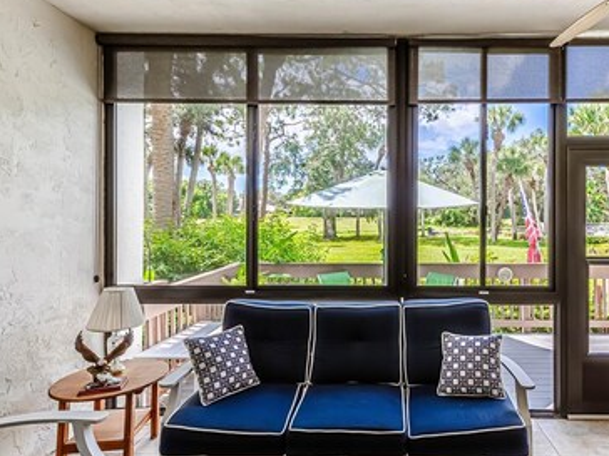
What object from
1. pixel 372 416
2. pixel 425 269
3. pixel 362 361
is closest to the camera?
pixel 372 416

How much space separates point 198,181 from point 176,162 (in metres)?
0.22

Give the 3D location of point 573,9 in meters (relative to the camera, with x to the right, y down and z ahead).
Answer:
(1.73, -1.41, 2.87)

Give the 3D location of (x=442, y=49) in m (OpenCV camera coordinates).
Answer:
(1.03, -1.32, 3.42)

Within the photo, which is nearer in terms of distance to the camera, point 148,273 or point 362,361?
point 362,361

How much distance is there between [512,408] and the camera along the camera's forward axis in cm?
244

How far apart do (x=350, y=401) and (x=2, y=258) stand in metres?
2.10

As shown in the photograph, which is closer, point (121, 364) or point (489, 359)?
point (489, 359)

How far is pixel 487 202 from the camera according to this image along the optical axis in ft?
11.3

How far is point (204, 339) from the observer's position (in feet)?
9.44

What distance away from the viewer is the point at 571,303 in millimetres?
3339

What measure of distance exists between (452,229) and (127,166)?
253 cm

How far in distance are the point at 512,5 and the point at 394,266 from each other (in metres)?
1.94

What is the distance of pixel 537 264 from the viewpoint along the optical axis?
342cm

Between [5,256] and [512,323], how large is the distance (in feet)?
11.0

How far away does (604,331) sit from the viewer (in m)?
3.34

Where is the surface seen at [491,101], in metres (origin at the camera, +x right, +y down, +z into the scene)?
(1.37, -0.93, 3.33)

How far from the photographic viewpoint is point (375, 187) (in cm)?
356

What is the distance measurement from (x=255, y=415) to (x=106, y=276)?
187cm

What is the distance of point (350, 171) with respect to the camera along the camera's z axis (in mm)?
3604

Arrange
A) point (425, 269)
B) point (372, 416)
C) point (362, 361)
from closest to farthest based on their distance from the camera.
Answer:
point (372, 416) < point (362, 361) < point (425, 269)

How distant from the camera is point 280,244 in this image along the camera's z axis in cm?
374

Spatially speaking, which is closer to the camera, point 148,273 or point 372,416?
point 372,416
